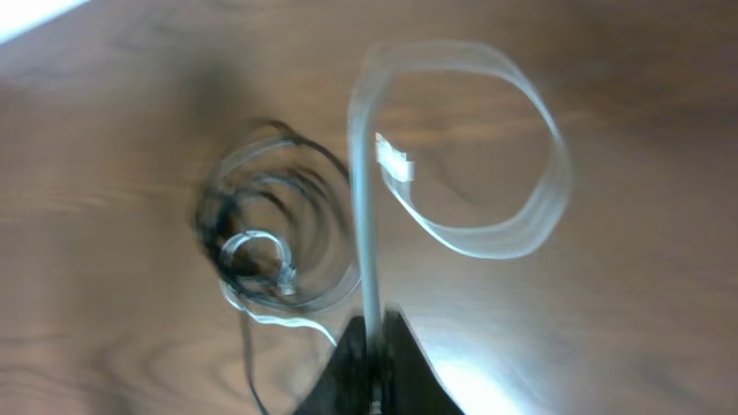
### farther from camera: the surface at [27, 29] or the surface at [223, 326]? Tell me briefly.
the surface at [27, 29]

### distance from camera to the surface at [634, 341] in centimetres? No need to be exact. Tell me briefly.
29 cm, roughly.

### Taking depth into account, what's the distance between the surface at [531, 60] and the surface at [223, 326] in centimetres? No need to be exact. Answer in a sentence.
They're about 43 cm apart.

